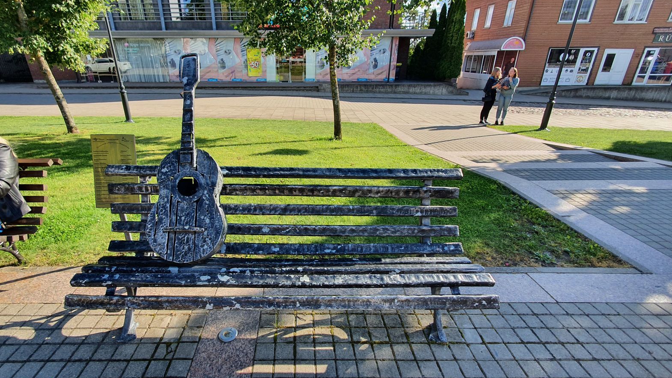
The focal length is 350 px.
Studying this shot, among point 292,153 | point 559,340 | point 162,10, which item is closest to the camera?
point 559,340

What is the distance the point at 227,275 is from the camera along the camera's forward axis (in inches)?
82.8

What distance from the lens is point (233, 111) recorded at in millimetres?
13813

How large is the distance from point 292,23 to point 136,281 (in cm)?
683

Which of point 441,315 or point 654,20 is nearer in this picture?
point 441,315

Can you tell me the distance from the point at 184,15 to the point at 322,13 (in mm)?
20212

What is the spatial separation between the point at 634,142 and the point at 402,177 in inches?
446

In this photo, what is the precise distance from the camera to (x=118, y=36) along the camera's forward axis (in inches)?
858

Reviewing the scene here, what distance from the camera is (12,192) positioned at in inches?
108

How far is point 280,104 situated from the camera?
16.4 meters

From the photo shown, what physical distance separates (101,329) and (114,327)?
0.09 meters

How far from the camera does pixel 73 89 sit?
2043cm

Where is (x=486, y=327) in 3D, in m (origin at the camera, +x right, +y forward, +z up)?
(1.13, 2.69, -1.06)

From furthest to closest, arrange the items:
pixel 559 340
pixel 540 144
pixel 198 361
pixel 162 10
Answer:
pixel 162 10 > pixel 540 144 > pixel 559 340 > pixel 198 361

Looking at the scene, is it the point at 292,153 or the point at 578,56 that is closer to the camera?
the point at 292,153

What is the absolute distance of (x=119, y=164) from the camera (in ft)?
9.15

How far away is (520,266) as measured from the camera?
11.9 feet

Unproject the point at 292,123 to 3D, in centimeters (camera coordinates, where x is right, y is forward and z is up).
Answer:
(-145, 1131, 211)

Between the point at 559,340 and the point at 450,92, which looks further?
the point at 450,92

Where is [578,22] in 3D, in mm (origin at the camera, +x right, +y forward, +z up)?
(16180, 25260, 11189)

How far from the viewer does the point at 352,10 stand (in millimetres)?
7757

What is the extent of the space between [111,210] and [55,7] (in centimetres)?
705

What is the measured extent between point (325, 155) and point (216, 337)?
5263 mm
